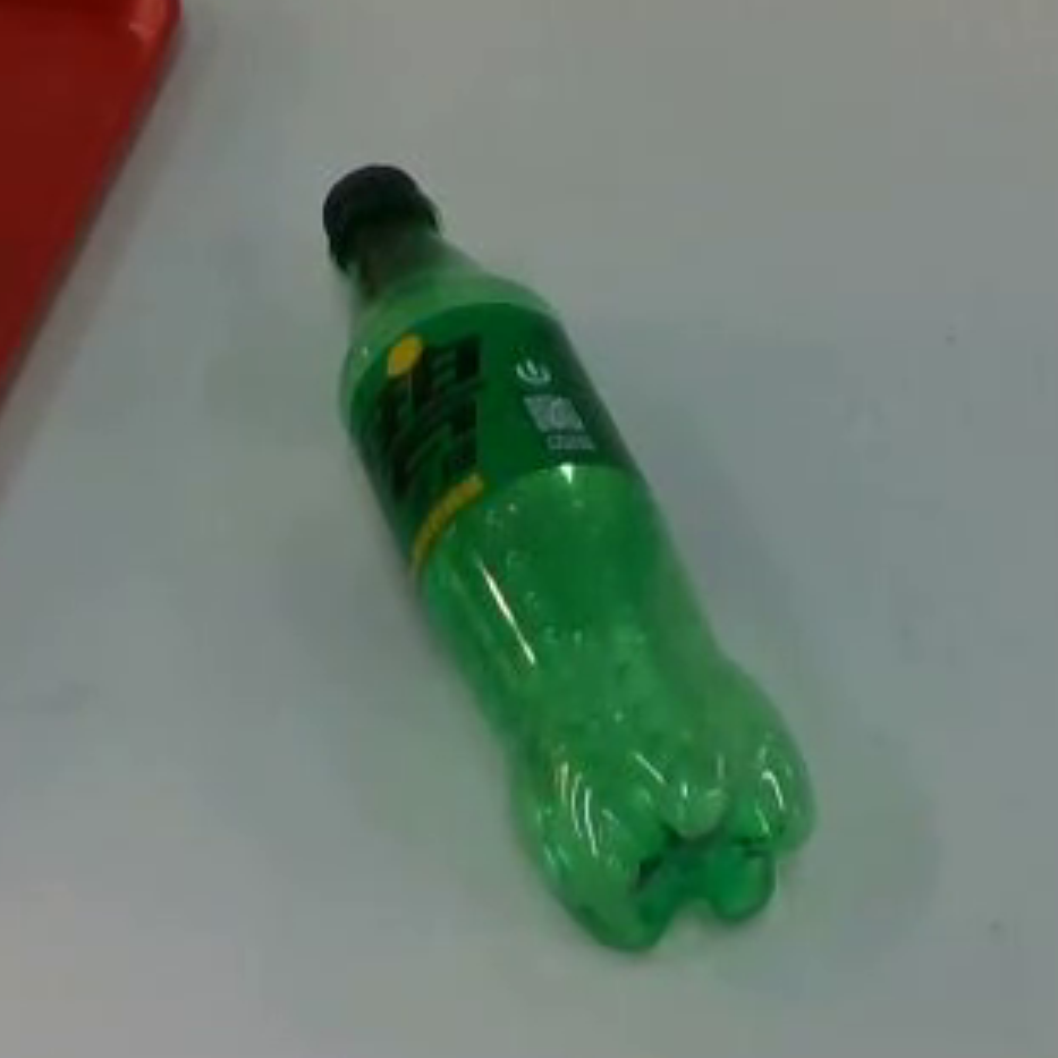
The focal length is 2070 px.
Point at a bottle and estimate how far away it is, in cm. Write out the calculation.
Pixel: (658, 773)
Edge pixels: (429, 613), (649, 490)
Span in pixels = √((649 - 429)² + (613 - 490)²) = 252 px
Real span ≈ 5.8 cm
Distance from the camera = focal length · real span / span in pixels = 2070 · 5.8 / 252 = 47.6 cm
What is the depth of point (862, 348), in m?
0.583
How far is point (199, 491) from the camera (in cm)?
54.8
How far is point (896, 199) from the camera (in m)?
0.627
